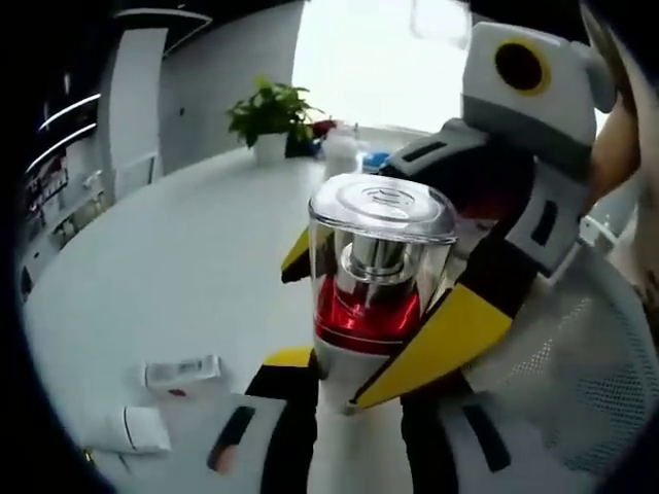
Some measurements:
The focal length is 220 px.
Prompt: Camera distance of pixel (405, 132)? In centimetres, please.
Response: Pixel (405, 132) sits about 173 centimetres away.

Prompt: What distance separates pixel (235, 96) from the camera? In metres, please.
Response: About 1.75 metres from the camera.

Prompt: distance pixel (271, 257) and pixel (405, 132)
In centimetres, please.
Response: Approximately 191 centimetres.

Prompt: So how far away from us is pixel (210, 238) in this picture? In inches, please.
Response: 13 inches.

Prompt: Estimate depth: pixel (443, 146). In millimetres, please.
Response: Around 94 millimetres.

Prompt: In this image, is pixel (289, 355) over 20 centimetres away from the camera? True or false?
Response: false

